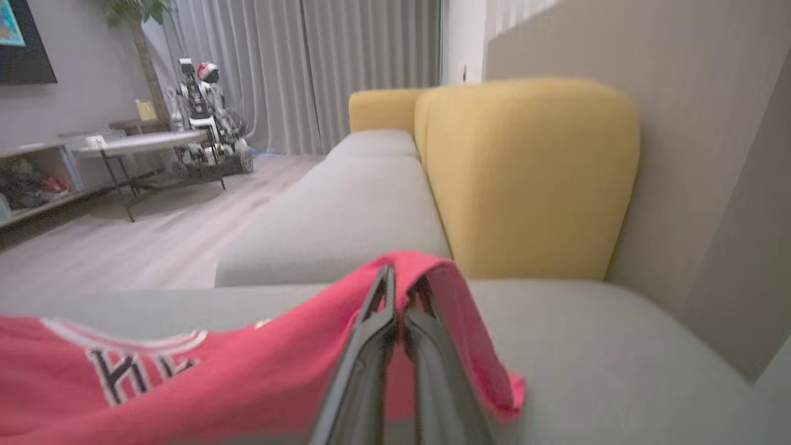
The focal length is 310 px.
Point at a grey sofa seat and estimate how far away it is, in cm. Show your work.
Pixel: (355, 212)
Edges: (233, 240), (432, 198)
Apparent span = √((432 − 233)² + (240 − 198)²) = 203 px
Real span ≈ 60.2 cm
Depth = focal length × real span / apparent span = 310 × 60.2 / 203 = 91.9 cm
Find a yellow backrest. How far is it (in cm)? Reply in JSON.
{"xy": [531, 149], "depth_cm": 52.3}
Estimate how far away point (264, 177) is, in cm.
282.7
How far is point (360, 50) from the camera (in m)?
3.32
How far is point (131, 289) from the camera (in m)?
1.22
